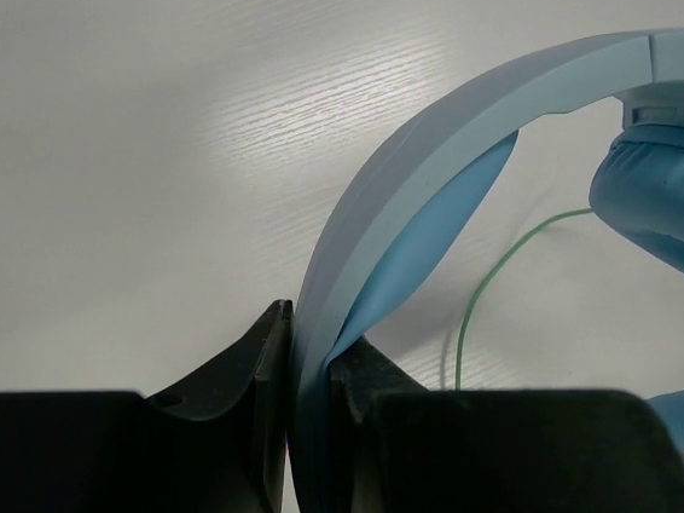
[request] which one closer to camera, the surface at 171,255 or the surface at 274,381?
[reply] The surface at 274,381 is nearer the lens.
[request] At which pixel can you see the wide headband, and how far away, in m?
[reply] 422,167, 0.094m
